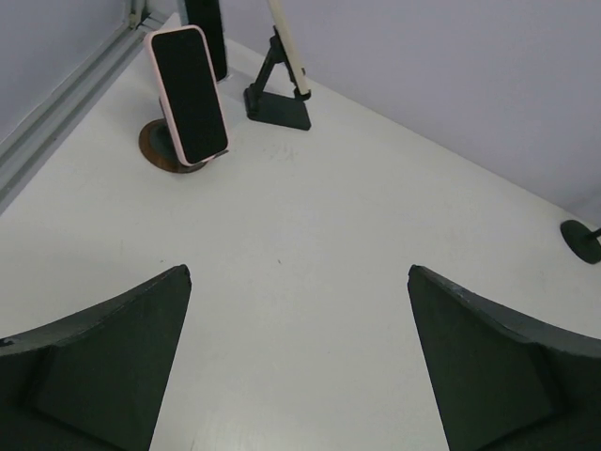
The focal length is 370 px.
Under 4 cm from the camera, pixel 46,348? Write 1 for yes and 0 for no. 0
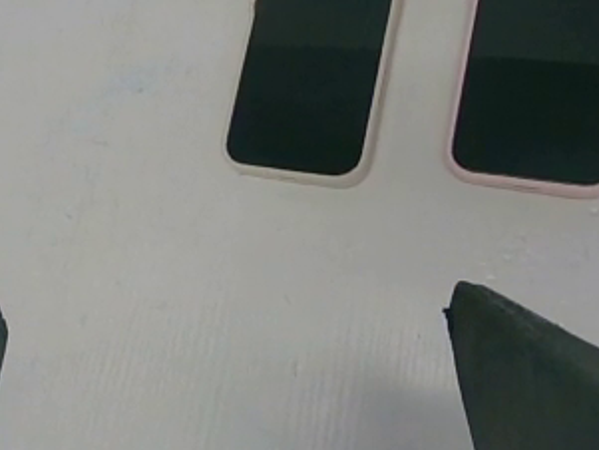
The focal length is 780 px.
Under 70 cm from the camera, pixel 176,315? Write 1 for yes and 0 for no. 1
